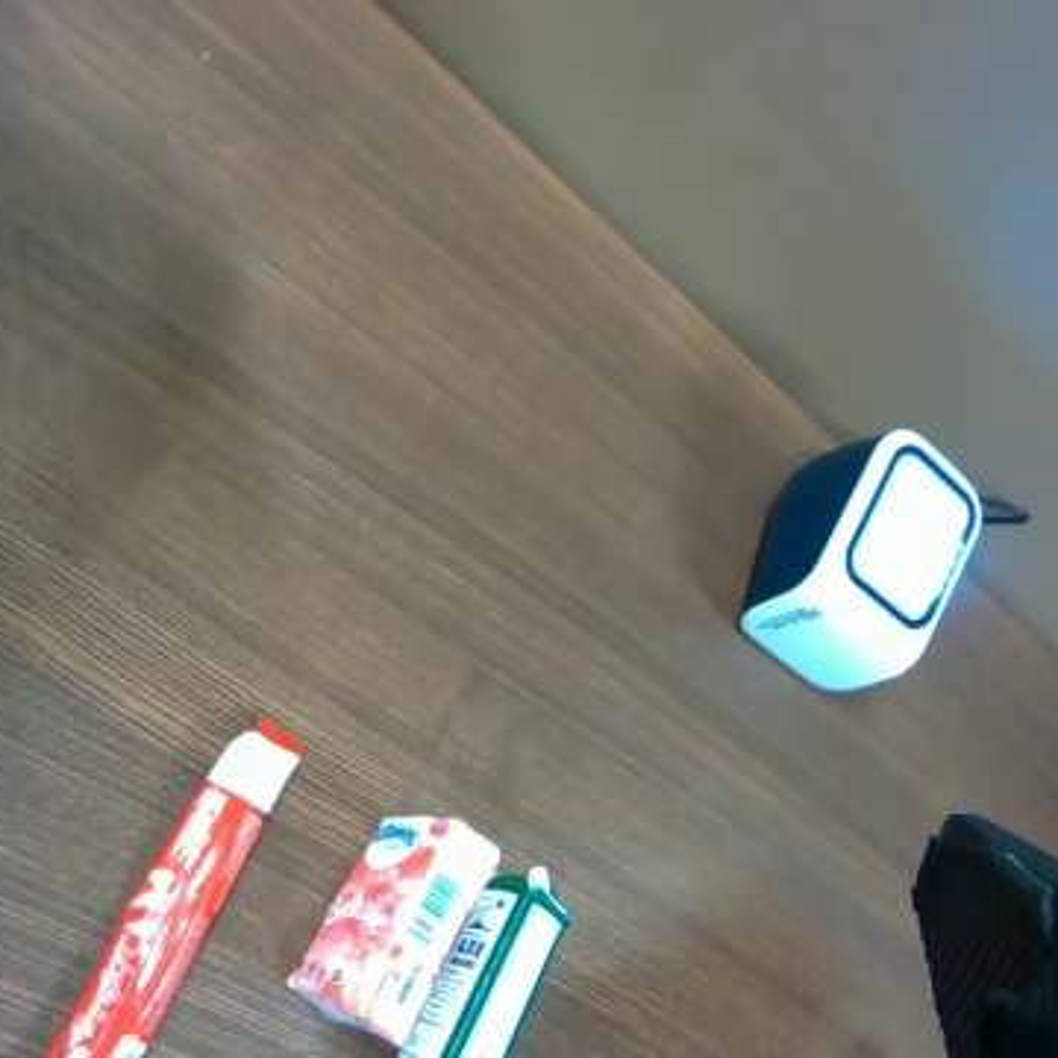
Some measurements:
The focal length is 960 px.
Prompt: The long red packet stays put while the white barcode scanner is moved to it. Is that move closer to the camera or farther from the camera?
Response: closer

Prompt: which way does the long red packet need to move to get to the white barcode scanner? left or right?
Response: right

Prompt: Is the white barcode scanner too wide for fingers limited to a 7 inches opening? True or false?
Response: false

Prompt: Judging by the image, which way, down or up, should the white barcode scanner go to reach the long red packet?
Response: down

